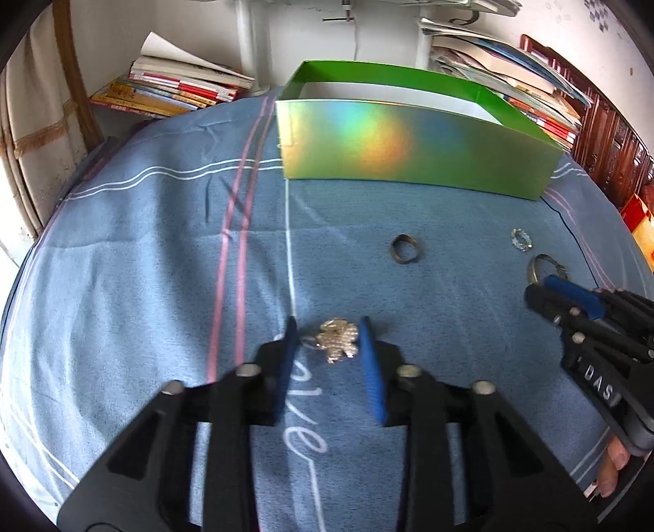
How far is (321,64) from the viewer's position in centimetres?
27.1

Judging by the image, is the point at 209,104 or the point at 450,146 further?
the point at 209,104

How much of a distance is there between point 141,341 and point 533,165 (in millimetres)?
350

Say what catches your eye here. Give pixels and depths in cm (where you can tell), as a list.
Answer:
- small sparkly ring (521, 238)
- green iridescent box (409, 143): 17.4 cm
- glittery flower brooch (337, 341): 12.3 cm
- dark ring (405, 249)

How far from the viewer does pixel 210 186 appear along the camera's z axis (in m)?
0.208

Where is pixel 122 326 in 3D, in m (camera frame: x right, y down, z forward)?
(-0.139, 0.046, 0.125)

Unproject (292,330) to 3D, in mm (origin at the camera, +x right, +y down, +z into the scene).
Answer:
(-16, 32, 113)

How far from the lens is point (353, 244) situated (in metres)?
0.167

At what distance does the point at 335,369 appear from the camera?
0.118 m

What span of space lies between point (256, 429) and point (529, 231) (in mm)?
261

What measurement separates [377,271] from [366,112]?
11.1 cm

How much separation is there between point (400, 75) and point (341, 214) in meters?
0.265

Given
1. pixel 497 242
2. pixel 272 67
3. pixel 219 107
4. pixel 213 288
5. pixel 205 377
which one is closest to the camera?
pixel 205 377

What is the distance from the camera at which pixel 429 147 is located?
17.5cm

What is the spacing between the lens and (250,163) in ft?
0.746

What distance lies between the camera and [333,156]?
0.188m

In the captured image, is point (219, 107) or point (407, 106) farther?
point (219, 107)

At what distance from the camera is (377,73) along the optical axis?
27.7 centimetres
